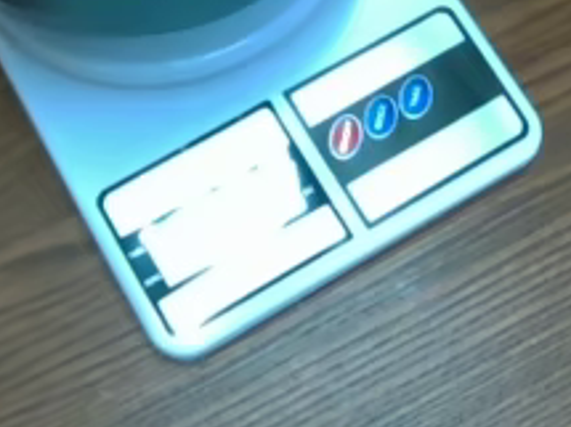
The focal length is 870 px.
Estimate how far from the lens point x=11, y=115 is.
32.3 cm.
Is the gap between the camera and point x=320, y=205 smaller than 50 cm?
Yes.
Looking at this photo, what's the depth of point x=423, y=184?
29.2 cm.
